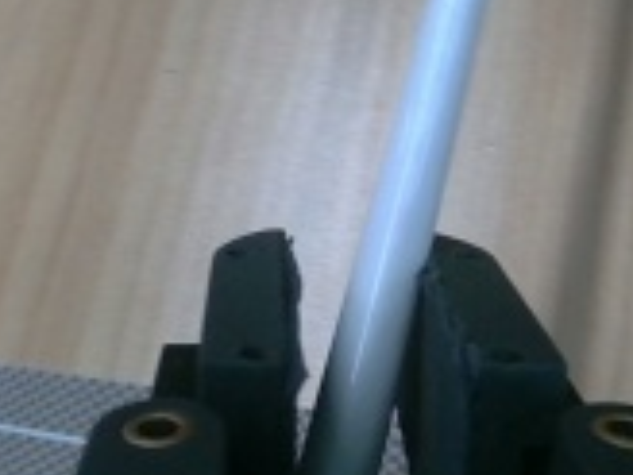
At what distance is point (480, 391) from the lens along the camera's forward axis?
78 millimetres

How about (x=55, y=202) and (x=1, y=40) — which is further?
(x=1, y=40)

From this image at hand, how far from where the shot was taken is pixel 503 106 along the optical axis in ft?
0.539

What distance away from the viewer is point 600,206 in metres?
0.151

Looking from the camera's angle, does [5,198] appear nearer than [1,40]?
Yes

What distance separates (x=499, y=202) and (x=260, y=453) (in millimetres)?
90

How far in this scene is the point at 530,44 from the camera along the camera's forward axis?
0.169m

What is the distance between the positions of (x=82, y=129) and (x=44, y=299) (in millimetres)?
40

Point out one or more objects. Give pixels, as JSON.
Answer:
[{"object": "stick", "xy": [430, 86]}]

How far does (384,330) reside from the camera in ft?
0.323

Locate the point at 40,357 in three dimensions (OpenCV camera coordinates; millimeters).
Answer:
(-55, 24, 164)

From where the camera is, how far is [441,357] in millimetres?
88

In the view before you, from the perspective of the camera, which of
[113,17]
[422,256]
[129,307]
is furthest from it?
[113,17]

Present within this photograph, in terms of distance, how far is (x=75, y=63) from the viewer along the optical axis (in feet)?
0.636

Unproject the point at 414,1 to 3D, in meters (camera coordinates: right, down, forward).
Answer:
(0.020, -0.048, 0.180)

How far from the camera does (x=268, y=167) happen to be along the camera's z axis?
170mm

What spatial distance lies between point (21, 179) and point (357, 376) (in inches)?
4.53

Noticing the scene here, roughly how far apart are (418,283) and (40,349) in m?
0.094
